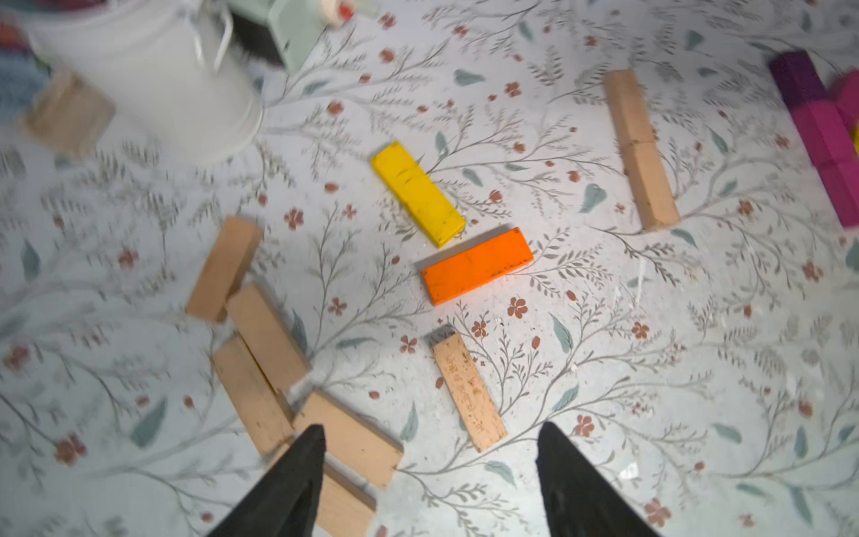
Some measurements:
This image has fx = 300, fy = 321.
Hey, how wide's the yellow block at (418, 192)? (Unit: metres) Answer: 0.031 metres.
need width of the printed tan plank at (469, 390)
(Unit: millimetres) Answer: 25 millimetres.
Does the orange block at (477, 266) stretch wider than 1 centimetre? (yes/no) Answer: Yes.
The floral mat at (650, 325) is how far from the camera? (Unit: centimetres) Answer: 24.9 centimetres.
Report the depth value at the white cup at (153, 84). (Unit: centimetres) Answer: 18.8 centimetres.
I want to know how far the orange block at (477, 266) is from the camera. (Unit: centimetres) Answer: 23.8 centimetres.
